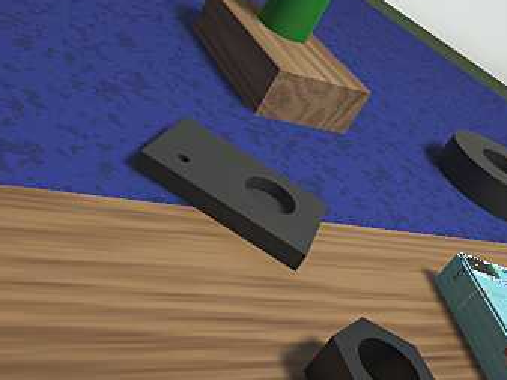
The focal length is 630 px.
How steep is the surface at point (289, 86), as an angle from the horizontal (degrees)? 90
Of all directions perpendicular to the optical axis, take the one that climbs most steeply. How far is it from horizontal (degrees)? 62
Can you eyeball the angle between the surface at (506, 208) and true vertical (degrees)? 0
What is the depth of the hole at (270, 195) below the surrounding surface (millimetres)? 6
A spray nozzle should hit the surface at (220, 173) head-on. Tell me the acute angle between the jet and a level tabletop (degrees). 90
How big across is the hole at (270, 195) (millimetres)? 22
